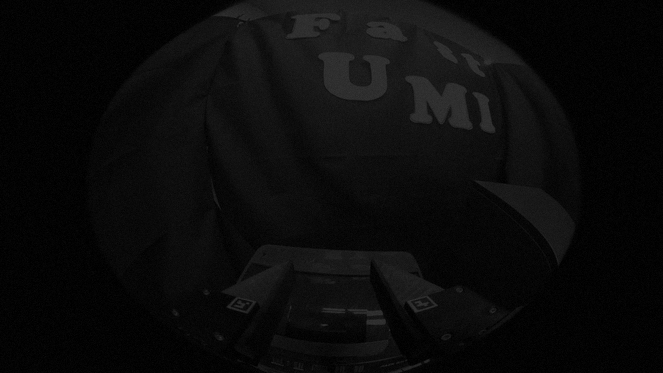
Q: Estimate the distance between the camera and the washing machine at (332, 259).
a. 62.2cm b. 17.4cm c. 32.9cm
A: c
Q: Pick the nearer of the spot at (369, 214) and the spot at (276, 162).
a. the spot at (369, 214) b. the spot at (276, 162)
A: b
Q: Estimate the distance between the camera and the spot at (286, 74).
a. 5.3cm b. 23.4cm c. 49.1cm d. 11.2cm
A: c
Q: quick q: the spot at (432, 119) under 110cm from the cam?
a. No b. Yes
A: b
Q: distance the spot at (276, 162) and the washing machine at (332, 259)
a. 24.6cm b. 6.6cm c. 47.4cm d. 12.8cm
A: c
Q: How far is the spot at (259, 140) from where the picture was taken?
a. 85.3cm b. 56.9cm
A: b
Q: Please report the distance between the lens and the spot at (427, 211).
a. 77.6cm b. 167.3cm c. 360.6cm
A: a
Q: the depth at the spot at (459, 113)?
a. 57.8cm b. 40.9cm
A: a
